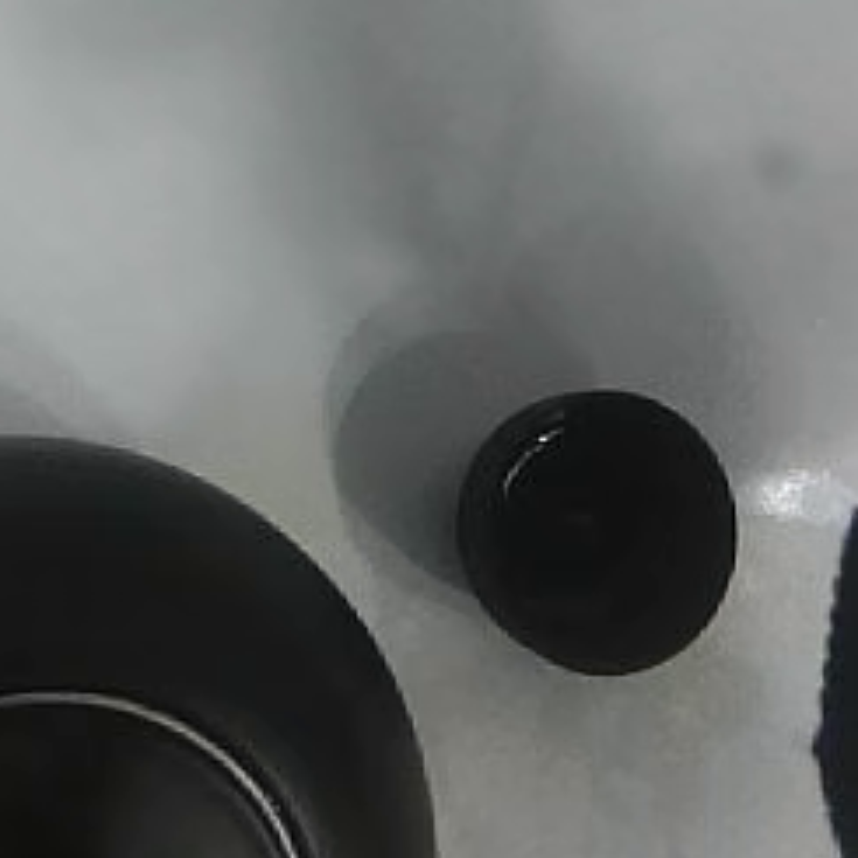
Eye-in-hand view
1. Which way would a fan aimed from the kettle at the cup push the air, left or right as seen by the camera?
Right
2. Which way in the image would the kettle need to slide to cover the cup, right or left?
Right
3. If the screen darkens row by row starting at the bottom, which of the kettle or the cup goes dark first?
The kettle
